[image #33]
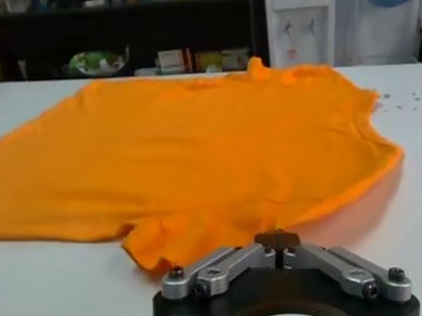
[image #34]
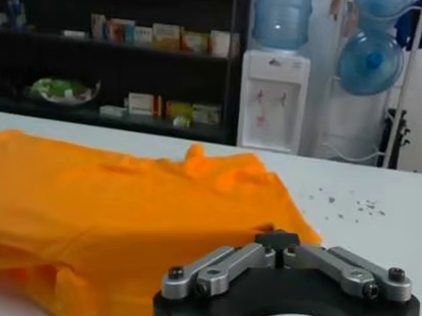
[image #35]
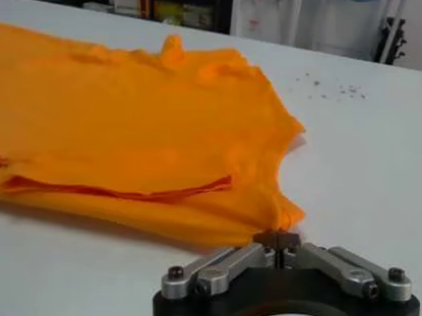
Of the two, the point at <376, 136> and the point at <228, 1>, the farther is the point at <228, 1>.
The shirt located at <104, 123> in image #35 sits 36 cm from the camera.
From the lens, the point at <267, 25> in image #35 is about 147 cm away.
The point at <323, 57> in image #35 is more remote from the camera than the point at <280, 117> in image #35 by 20 cm.
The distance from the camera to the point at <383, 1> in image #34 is 120 cm.
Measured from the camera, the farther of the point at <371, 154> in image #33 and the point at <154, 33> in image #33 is the point at <154, 33> in image #33.
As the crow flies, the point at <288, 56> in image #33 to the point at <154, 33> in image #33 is 84 cm.
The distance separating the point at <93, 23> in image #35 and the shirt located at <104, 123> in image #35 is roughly 33 cm.
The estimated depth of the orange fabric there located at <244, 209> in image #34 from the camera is 43 cm.
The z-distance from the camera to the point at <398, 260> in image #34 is 34 cm.
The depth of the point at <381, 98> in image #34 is 166 cm.
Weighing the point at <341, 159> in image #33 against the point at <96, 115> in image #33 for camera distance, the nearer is the point at <341, 159> in image #33.
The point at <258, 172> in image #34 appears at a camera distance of 51 cm.
